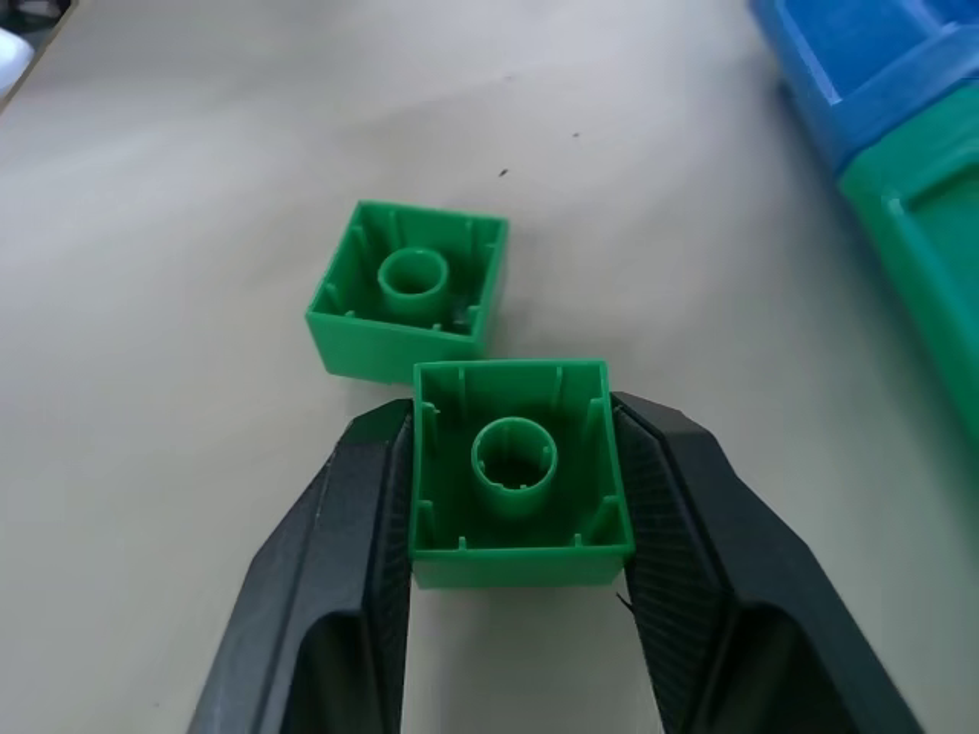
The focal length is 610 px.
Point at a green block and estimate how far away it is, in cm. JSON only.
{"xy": [517, 497], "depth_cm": 8.6}
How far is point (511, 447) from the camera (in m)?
0.097
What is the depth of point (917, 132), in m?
0.115
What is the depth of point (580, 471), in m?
0.097
